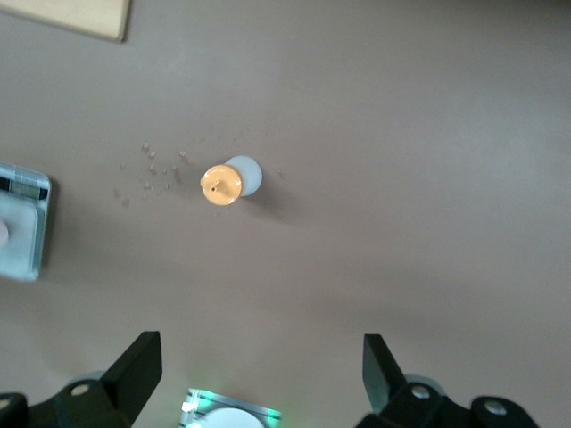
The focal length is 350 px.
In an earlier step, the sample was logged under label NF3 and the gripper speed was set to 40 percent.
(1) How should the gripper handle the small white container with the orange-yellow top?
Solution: It should grip the white body gently from opposite sides and keep the container upright.
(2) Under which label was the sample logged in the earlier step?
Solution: Label NF3.
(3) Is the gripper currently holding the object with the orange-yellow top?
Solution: No, it is not.
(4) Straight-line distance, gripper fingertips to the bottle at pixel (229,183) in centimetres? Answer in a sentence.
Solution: The Euclidean distance from the gripper fingertips to the bottle at pixel (229,183) is 31.3cm.
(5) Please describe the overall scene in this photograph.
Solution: The photograph shows a plain grey-brown surface with a small white container with an orange-yellow top near the upper middle and a scatter of small droplets or specks beside it. A pale blue device is partly visible at the left edge, and a light tan object enters at the upper left. Two black gripper fingers appear at the lower edge, with another pale, rounded item partly visible between them.
